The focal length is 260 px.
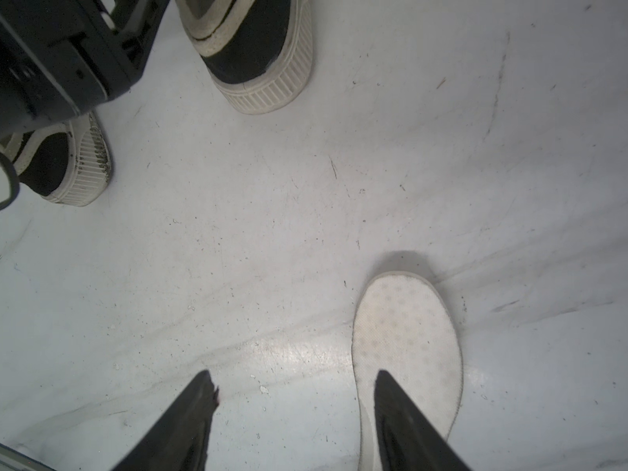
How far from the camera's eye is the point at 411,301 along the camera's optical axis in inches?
7.72

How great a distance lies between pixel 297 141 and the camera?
21.5 cm

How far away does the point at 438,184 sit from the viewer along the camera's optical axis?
7.51 inches

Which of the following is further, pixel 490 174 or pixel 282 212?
pixel 282 212

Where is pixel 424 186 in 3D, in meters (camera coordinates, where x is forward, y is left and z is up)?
(0.193, -0.077, 0.032)

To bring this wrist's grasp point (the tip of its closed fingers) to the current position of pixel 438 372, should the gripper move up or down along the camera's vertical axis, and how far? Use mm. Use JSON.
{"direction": "down", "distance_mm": 41}

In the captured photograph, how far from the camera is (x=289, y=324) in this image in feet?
0.76

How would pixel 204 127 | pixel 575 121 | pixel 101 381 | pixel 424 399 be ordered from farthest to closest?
pixel 101 381, pixel 204 127, pixel 424 399, pixel 575 121

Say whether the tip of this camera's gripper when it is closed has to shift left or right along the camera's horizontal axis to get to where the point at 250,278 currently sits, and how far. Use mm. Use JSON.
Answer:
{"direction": "left", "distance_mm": 52}

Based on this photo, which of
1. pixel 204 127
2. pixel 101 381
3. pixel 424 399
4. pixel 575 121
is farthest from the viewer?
pixel 101 381

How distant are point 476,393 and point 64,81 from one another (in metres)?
0.29

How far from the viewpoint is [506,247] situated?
0.18m

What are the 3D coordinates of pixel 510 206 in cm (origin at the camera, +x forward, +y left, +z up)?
(18.1, -12.5, 1.8)

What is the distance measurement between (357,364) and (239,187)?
0.557 feet

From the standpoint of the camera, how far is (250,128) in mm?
225

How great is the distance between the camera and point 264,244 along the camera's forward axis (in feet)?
0.76

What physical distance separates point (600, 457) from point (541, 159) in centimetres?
17.7

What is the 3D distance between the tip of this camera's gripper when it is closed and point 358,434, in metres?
0.17

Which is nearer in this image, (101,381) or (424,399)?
(424,399)

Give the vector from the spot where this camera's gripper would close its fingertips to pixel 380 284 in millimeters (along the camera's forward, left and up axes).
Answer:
(106, -55, 16)

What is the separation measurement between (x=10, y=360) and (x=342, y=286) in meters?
0.52

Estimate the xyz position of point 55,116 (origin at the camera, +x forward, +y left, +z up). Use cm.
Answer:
(12.0, 12.8, 5.5)

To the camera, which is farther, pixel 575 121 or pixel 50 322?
pixel 50 322

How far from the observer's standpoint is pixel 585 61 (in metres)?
0.17

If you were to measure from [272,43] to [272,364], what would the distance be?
235 mm

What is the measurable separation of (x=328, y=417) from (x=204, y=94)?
0.29 meters

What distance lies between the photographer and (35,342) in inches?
13.47
